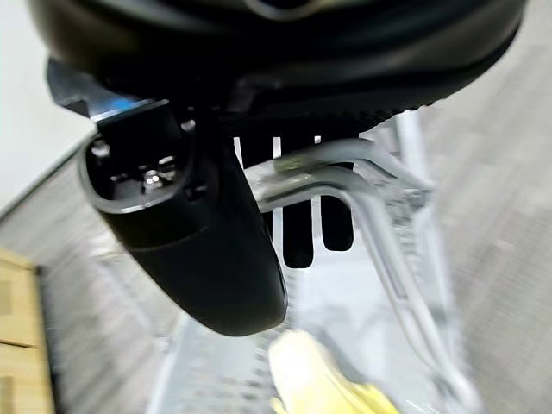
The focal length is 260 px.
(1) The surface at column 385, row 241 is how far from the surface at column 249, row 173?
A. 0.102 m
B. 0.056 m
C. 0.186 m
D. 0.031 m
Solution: B
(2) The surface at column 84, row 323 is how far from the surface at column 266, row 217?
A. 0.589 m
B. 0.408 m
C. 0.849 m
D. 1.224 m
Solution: D
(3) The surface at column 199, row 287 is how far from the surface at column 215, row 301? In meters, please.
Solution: 0.008 m.
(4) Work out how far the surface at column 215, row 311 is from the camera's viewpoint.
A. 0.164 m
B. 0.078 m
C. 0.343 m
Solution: B
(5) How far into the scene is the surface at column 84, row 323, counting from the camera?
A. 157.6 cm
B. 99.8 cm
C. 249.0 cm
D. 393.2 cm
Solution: B
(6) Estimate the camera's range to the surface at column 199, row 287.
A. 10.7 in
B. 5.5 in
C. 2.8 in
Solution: C
